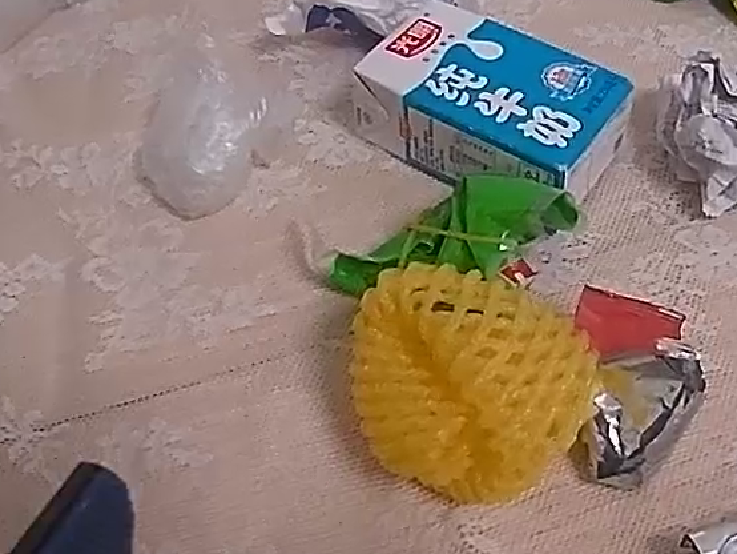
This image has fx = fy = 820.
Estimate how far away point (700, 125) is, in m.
0.325
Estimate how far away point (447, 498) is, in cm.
27.5
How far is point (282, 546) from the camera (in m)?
0.265
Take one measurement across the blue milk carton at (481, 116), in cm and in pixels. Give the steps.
Physical size ≈ 7.3 cm
Endpoints: (454, 180), (519, 32)
Size in pixels = √((519 − 454)² + (180 − 32)²) = 162 px
